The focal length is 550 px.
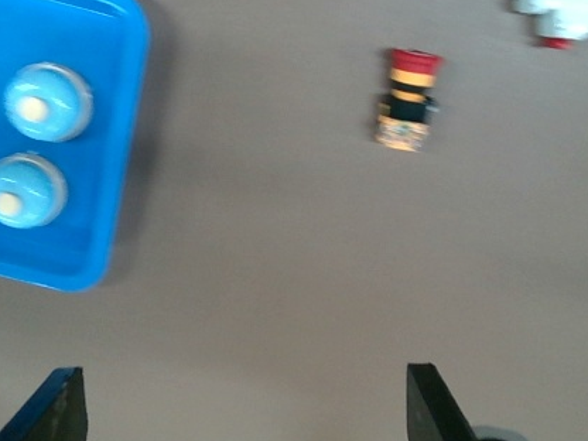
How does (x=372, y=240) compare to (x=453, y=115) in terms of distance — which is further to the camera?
(x=372, y=240)

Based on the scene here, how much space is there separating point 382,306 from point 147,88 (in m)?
0.29

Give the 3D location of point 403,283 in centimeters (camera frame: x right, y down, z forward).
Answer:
(10.0, 5.7, 50.8)

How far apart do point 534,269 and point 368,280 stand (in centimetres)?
15.0

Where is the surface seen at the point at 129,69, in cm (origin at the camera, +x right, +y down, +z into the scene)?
(-12.8, -11.7, 41.3)

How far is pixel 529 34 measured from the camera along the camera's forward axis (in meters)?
0.43

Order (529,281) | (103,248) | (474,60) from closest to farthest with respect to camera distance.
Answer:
(474,60) < (103,248) < (529,281)

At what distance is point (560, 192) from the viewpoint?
18.73 inches

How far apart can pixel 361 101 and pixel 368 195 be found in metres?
0.08

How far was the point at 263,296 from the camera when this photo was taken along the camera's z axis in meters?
0.52

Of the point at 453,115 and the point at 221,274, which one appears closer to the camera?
the point at 453,115

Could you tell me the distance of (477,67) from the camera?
0.44 m

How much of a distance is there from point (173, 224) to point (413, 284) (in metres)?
0.23

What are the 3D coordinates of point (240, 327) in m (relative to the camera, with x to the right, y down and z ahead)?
(-0.051, 0.100, 0.527)

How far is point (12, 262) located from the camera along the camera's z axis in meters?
0.48

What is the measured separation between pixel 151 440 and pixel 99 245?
0.23 meters

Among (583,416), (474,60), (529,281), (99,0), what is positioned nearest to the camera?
(99,0)

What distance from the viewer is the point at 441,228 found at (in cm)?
48.9

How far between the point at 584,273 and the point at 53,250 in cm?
48.1

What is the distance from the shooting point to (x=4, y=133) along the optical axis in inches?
18.16

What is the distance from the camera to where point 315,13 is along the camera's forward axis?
42.6 cm

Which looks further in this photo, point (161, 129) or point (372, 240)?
point (372, 240)

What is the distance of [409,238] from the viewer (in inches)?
19.39
